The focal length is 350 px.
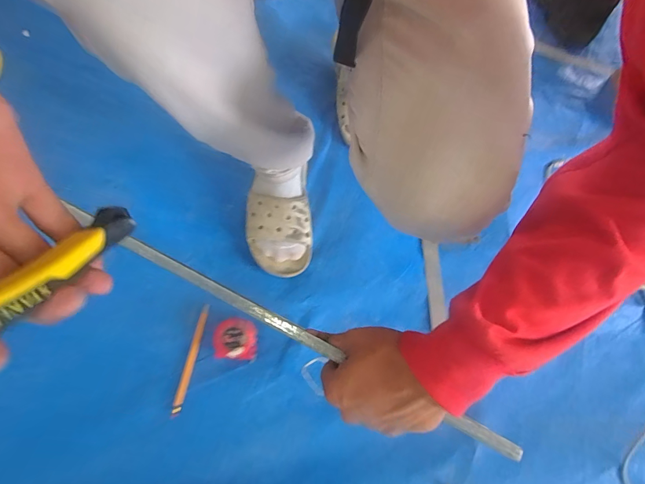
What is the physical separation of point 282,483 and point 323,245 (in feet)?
1.21

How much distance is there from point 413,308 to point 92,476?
533 mm

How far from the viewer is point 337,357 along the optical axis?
1.037 ft

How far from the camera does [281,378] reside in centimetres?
56.2

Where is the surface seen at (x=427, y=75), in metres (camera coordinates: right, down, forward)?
(0.084, -0.134, 0.283)

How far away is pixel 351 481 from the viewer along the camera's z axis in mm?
508

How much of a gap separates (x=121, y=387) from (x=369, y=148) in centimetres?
52.0

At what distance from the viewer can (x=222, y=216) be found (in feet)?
2.15

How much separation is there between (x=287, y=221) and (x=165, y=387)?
323 millimetres

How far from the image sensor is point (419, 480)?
500 millimetres

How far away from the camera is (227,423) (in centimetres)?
53.9

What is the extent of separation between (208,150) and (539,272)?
61.9 centimetres

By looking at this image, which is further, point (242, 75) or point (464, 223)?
point (242, 75)

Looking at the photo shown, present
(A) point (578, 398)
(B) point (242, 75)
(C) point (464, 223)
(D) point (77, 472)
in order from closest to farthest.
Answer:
1. (C) point (464, 223)
2. (B) point (242, 75)
3. (D) point (77, 472)
4. (A) point (578, 398)

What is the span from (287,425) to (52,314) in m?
0.46

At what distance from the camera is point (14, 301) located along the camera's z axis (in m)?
0.15

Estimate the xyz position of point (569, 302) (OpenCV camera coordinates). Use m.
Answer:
(0.160, 0.039, 0.228)

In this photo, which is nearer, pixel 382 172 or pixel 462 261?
pixel 382 172

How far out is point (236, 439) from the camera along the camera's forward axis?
20.97 inches

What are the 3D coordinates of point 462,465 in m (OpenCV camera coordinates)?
(0.203, 0.323, 0.510)

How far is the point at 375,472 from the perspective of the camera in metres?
0.51

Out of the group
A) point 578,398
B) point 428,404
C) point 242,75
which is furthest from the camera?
point 578,398

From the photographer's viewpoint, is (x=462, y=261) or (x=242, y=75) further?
(x=462, y=261)
